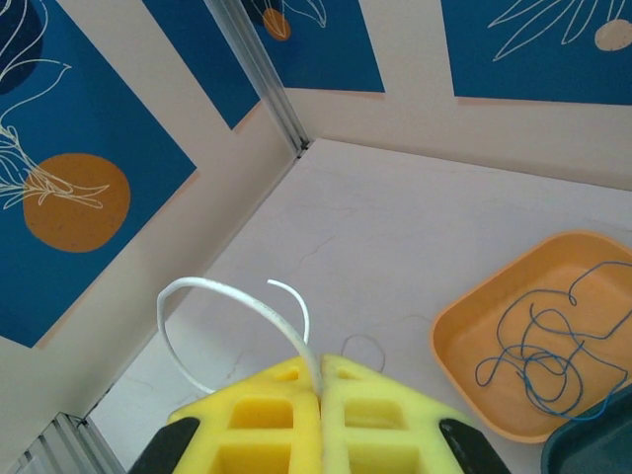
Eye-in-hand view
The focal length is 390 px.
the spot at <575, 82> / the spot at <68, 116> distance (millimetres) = 692
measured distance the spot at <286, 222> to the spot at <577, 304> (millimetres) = 483
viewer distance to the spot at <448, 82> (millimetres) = 575
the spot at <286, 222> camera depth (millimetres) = 754
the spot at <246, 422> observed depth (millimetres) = 73
